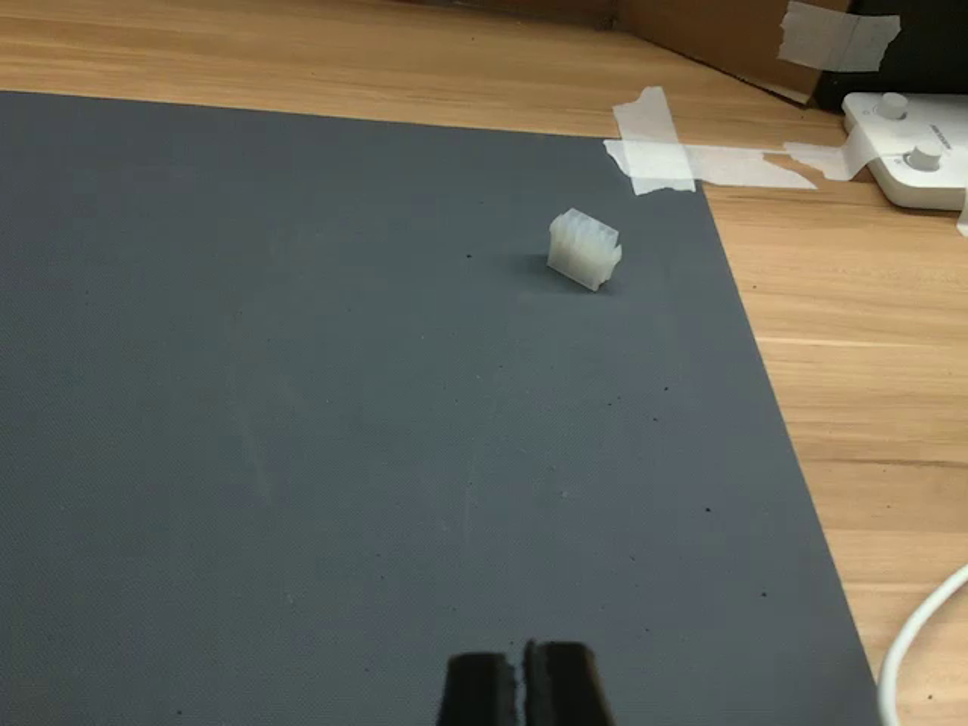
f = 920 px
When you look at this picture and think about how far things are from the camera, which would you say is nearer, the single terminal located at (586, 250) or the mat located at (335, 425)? the mat
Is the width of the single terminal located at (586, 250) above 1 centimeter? yep
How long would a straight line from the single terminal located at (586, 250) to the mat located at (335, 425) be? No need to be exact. about 12 centimeters
